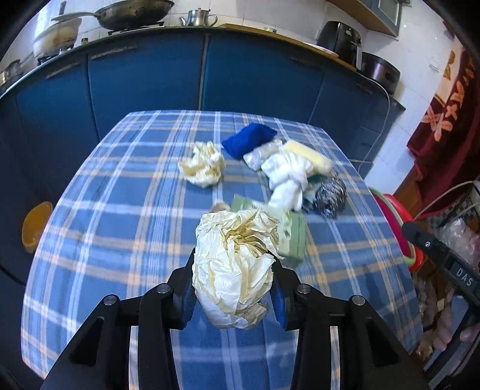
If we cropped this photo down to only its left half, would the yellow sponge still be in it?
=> No.
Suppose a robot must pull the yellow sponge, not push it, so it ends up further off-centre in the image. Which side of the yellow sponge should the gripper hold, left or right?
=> Right.
